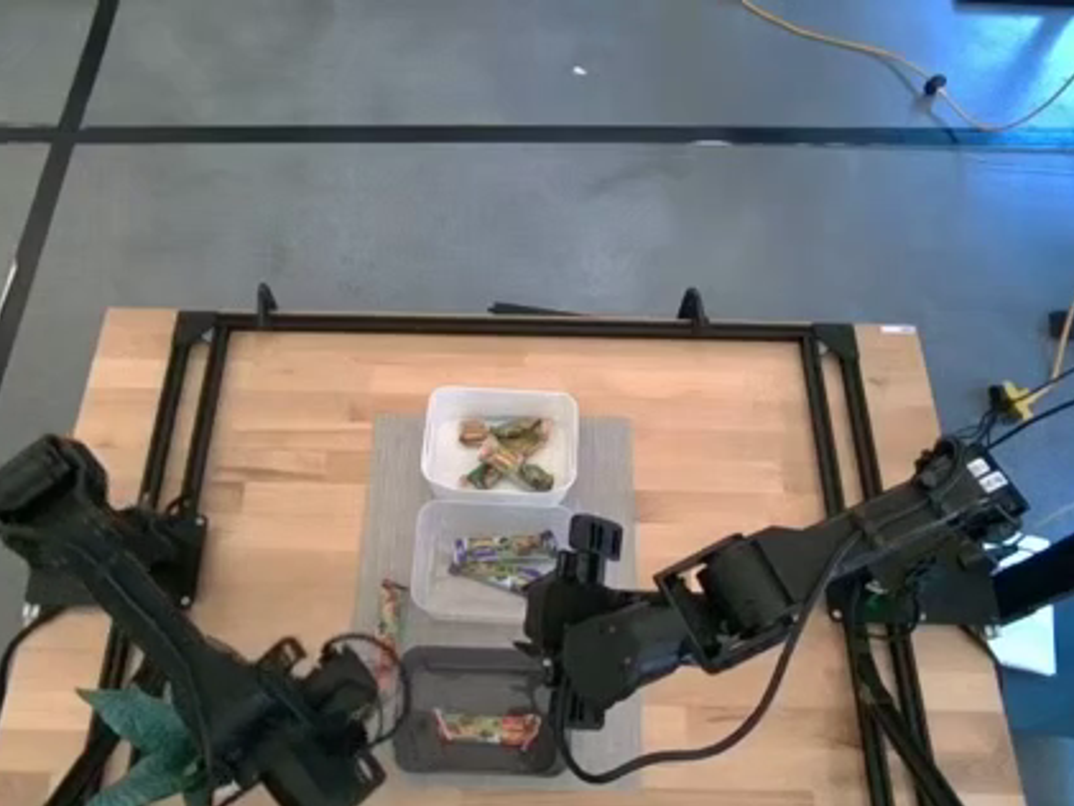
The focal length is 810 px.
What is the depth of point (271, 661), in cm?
83.5
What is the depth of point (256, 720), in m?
0.658
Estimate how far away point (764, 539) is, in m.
0.586
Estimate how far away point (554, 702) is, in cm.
67.7
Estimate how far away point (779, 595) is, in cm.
56.8
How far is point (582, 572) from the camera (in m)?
0.709
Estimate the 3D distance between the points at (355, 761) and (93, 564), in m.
0.312
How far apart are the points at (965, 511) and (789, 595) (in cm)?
16.0
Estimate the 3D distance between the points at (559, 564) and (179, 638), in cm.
32.0
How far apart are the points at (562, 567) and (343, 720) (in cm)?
26.6
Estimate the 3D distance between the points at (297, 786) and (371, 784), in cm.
12.0
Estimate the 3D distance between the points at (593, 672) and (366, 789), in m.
0.317
